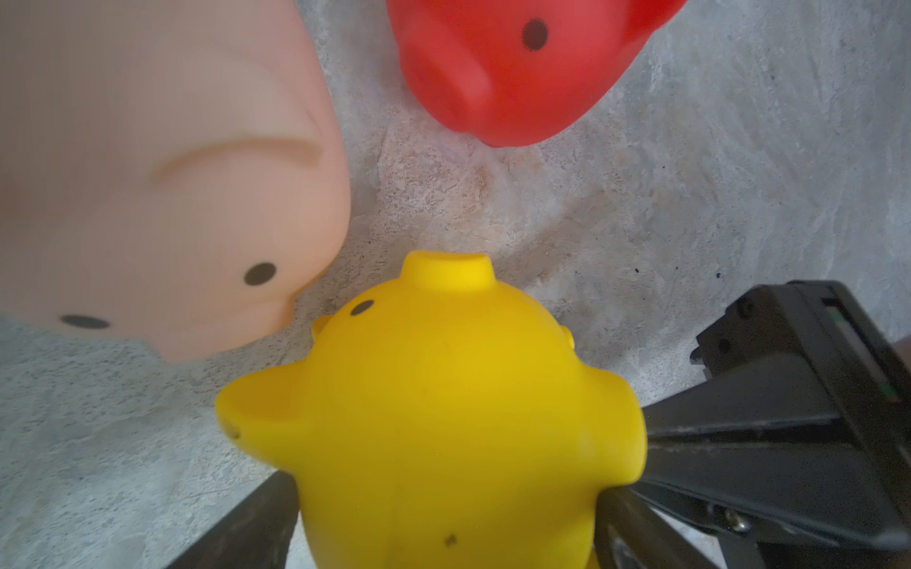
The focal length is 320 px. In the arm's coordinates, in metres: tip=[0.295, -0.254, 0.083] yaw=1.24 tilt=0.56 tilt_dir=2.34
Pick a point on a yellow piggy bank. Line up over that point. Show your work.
Yellow piggy bank: pixel (444, 429)
Where the gripper would land: (442, 479)
Gap right in the image ≈ -0.006 m
Gap up in the image ≈ 0.021 m
Image right, in the arm's axes = (cos(yaw), sin(yaw)) = (cos(1.24), sin(1.24)) = (0.325, 0.946)
Image up, in the arm's axes = (-sin(yaw), cos(yaw)) = (-0.946, 0.325)
Move = gap right × image right + gap up × image up = -0.006 × (0.325, 0.946) + 0.021 × (-0.946, 0.325) = (-0.022, 0.001) m
Target = tip + move = (0.295, -0.254) + (-0.022, 0.001) = (0.273, -0.253) m
Length of the move = √((-0.022)² + 0.001²) = 0.022 m
Lined up to begin with (within 0.02 m)? 0.022 ≥ 0.02, so no
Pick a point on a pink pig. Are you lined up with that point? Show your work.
Pink pig: pixel (175, 194)
Where the gripper would land: (442, 479)
Gap right in the image ≈ -0.061 m
Gap up in the image ≈ 0.069 m
Image right, in the arm's axes = (cos(yaw), sin(yaw)) = (cos(1.24), sin(1.24)) = (0.325, 0.946)
Image up, in the arm's axes = (-sin(yaw), cos(yaw)) = (-0.946, 0.325)
Move = gap right × image right + gap up × image up = -0.061 × (0.325, 0.946) + 0.069 × (-0.946, 0.325) = (-0.085, -0.035) m
Target = tip + move = (0.295, -0.254) + (-0.085, -0.035) = (0.210, -0.289) m
Length of the move = √((-0.085)² + (-0.035)²) = 0.092 m
Lined up (within 0.02 m)? 0.092 ≥ 0.02, so no
